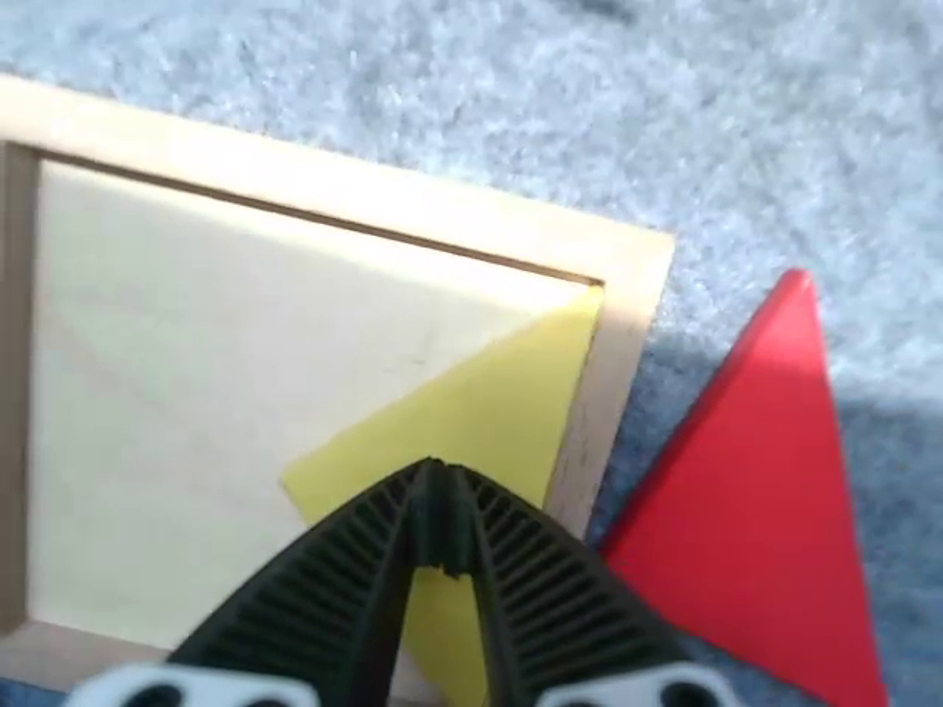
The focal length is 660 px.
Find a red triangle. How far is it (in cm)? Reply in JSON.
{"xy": [734, 536], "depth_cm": 12.1}
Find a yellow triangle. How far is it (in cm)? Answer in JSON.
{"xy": [492, 416], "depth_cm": 12.1}
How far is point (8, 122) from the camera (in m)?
0.106
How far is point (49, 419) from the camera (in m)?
0.128
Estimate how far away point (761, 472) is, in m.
0.117
